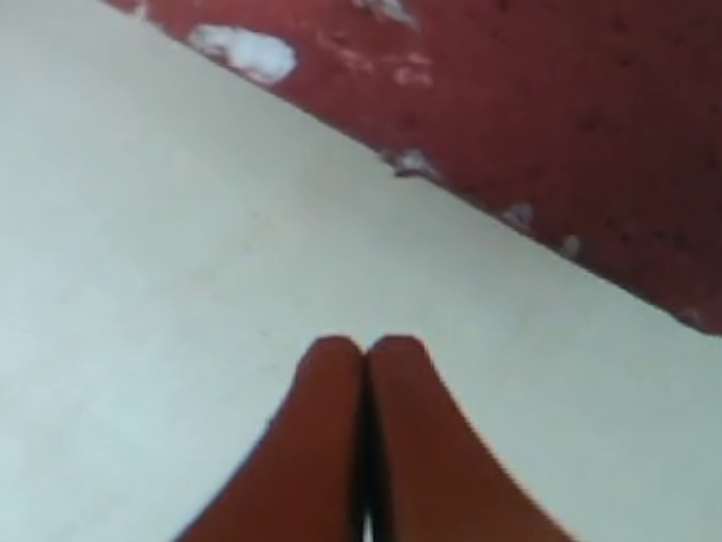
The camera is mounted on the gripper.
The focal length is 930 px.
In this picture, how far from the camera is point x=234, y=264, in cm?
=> 18.8
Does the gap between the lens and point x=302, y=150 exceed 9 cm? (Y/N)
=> Y.
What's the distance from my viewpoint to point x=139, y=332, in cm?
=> 19.0
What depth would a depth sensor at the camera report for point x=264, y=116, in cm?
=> 18.3
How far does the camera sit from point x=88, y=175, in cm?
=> 18.3
